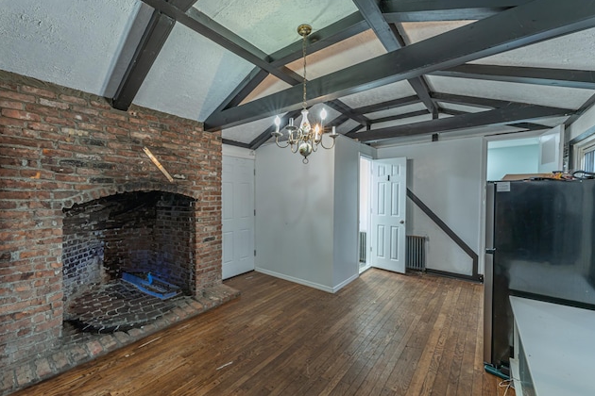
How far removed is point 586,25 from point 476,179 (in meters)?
3.09

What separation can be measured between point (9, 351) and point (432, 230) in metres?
5.28

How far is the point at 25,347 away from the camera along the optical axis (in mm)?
1974

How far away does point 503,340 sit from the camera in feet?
6.33

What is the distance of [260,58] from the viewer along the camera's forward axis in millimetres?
2262

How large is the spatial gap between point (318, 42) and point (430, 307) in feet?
10.7

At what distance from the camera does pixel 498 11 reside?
4.56ft

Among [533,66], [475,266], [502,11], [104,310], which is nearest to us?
[502,11]

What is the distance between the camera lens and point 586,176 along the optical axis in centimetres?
169

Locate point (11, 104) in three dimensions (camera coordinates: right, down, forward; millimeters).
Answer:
(-2267, -745, 1923)

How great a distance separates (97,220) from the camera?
10.5 ft

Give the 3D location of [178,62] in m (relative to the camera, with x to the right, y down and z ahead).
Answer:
(-1.13, -1.28, 2.28)

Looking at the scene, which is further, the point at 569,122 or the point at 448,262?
the point at 448,262

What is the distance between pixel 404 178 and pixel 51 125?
15.0 feet

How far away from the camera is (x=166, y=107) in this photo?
2.82 metres

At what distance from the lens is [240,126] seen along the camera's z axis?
3856 millimetres

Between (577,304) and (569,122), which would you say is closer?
(577,304)

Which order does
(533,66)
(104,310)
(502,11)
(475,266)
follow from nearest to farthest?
(502,11)
(533,66)
(104,310)
(475,266)

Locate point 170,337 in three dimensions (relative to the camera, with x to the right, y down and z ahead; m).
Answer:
(-1.30, 1.42, 2.46)

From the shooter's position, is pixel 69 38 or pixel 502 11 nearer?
pixel 502 11

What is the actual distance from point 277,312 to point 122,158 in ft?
8.01

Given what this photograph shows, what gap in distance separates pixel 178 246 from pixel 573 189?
13.2 feet

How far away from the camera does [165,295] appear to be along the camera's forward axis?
122 inches
